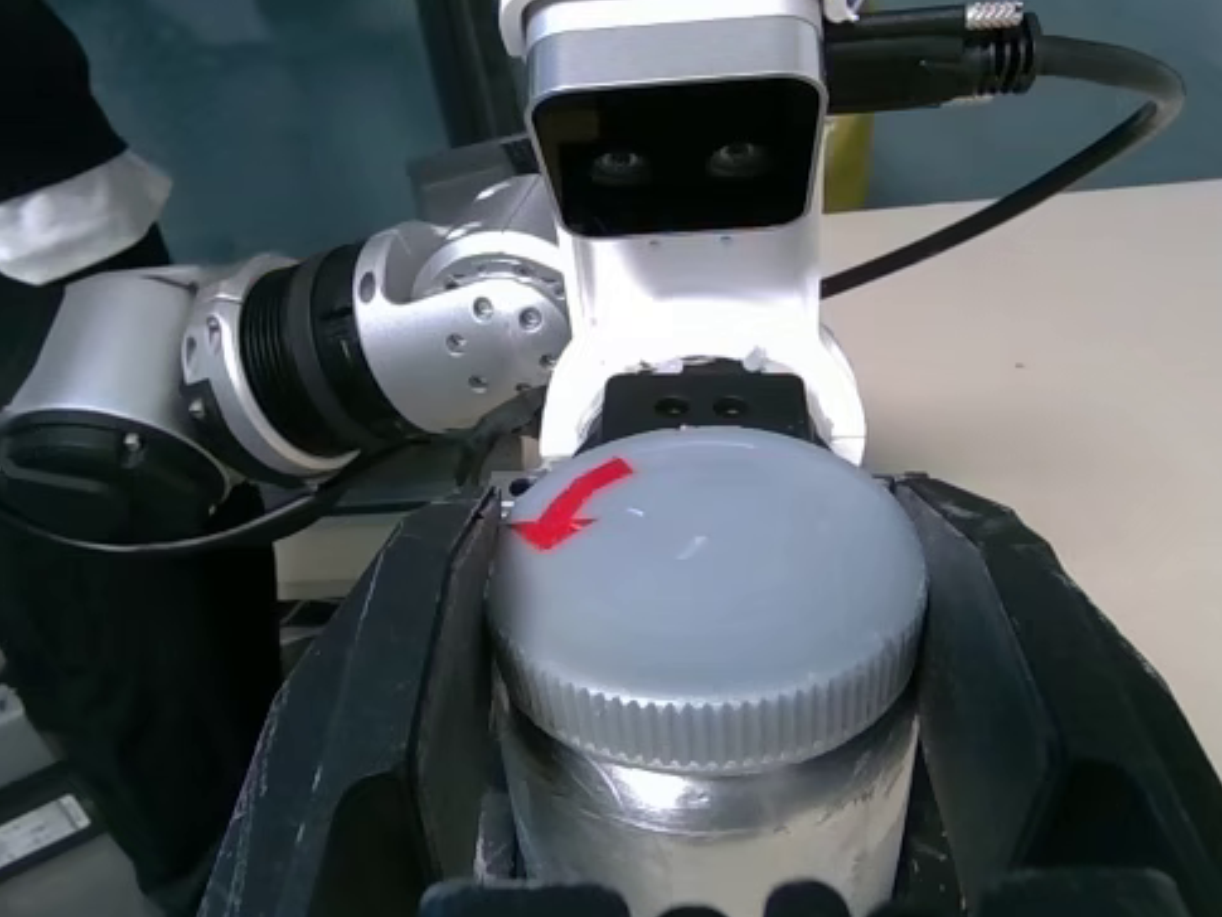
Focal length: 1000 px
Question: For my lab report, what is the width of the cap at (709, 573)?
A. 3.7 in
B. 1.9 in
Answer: B

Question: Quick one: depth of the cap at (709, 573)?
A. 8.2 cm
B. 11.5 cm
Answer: B

